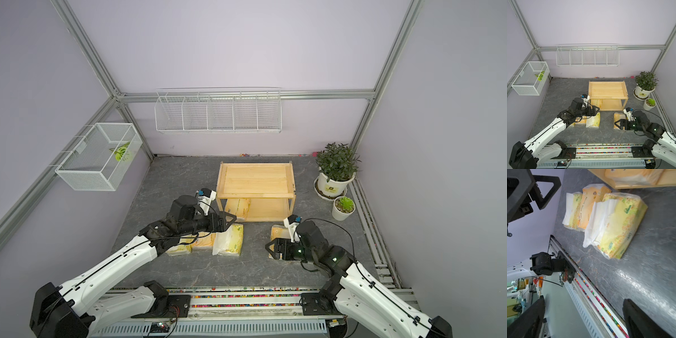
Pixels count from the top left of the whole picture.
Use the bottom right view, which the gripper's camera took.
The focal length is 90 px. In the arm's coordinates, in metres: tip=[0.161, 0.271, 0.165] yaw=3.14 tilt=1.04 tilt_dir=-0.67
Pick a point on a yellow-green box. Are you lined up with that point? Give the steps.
Yellow-green box: at (618, 224)
Going straight down, the gripper lands at: (646, 284)
Error right in the picture ≈ -0.029 m
Error up in the picture ≈ 0.113 m
Picture right, in the arm's axes = (cos(yaw), sin(yaw)) = (cos(3.14), sin(3.14)) = (-1.000, 0.002)
Picture up, in the arm's axes = (-sin(yaw), cos(yaw)) = (-0.002, -1.000)
Move = error right * picture right + error up * picture up = -0.029 * (-1.000, 0.002) + 0.113 * (-0.002, -1.000) = (0.029, -0.113) m
Target = tip + move = (0.161, 0.271) + (0.029, -0.113) = (0.190, 0.158) m
Distance to move = sqrt(0.029^2 + (-0.113)^2) = 0.117 m
Lined up (within 0.02 m)? 0.117 >= 0.02, so no
